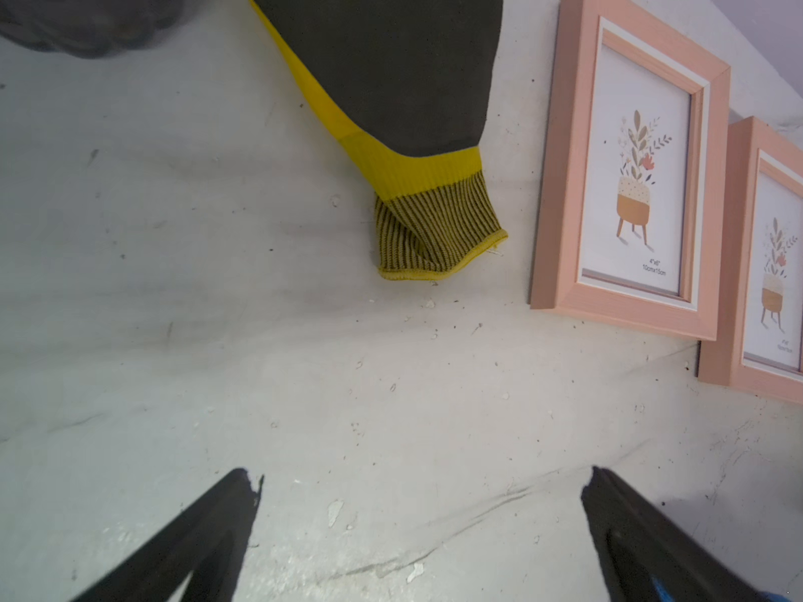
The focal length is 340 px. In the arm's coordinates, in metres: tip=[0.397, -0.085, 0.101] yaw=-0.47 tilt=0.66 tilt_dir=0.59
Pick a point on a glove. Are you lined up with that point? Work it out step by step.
Glove: at (390, 63)
Spot straight below the gripper: (372, 418)
Error right in the picture ~ 0.001 m
Error up in the picture ~ 0.155 m
Picture right, in the arm's axes = (cos(yaw), sin(yaw)) = (cos(-0.47), sin(-0.47)) = (0.892, -0.453)
Picture up, in the arm's axes = (-sin(yaw), cos(yaw)) = (0.453, 0.892)
Move = error right * picture right + error up * picture up = 0.001 * (0.892, -0.453) + 0.155 * (0.453, 0.892) = (0.071, 0.138) m
Target = tip + move = (0.397, -0.085) + (0.071, 0.138) = (0.468, 0.053) m
Distance to move = sqrt(0.071**2 + 0.138**2) = 0.155 m
Lined up (within 0.02 m)? 0.155 >= 0.02, so no
